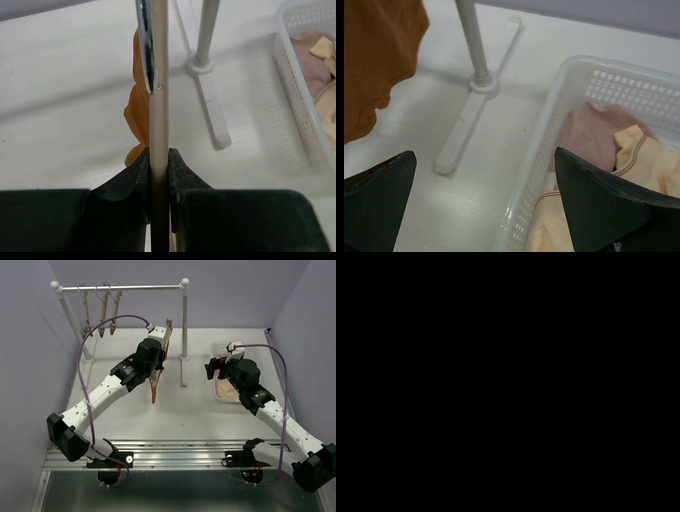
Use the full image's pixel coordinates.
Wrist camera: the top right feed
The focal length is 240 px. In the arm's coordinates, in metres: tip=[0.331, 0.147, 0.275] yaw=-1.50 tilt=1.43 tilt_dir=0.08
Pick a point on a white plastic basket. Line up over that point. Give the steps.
White plastic basket: pixel (540, 140)
Spot straight below the gripper: (504, 223)
Offset right in the picture: about 0.054 m
Offset up in the picture: about 0.079 m
Picture right, in the arm's axes = (cos(yaw), sin(yaw)) = (cos(-1.50), sin(-1.50)) = (0.071, -0.997)
Picture up, in the arm's axes = (-sin(yaw), cos(yaw)) = (0.997, 0.071)
Move = offset right * picture right + offset up * picture up = 0.054 * (0.071, -0.997) + 0.079 * (0.997, 0.071) = (0.083, -0.048) m
Target = tip + move = (0.331, 0.147) + (0.083, -0.048) = (0.414, 0.099) m
Distance to move = sqrt(0.083^2 + (-0.048)^2) = 0.096 m
Lined up before moving (within 0.02 m)? 0.096 >= 0.02, so no
